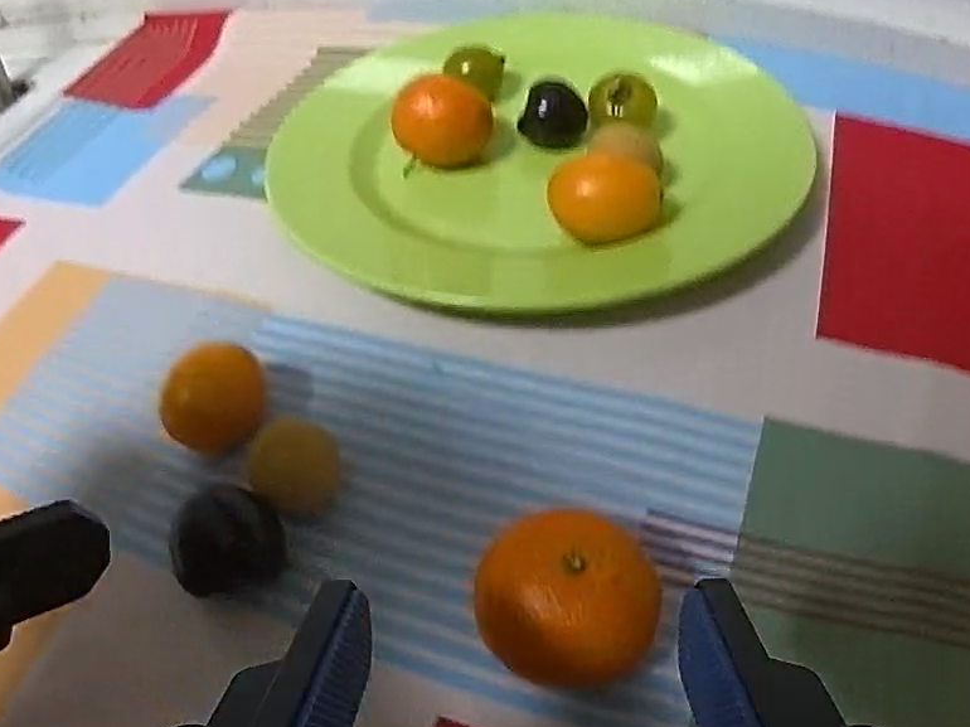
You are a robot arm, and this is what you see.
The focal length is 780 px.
Input: Which is wider when you consider the real objects, the orange @ (564, 594) or the speckled yellow fruit @ (292, 464)?
Output: the orange
Input: From the viewpoint of the camera, is the orange @ (564, 594) to the right or left of the speckled yellow fruit @ (292, 464)?
Output: right
Input: in this photo, which way does the speckled yellow fruit @ (292, 464) have to slide to end up at the green fruit @ (627, 100): right or left?
Output: right
Input: Which way does the speckled yellow fruit @ (292, 464) have to go in the picture to reach the green fruit @ (627, 100)? Up or down?
Output: up
Input: To land on the orange @ (564, 594), should the green fruit @ (627, 100) move up or down on screen?
Output: down
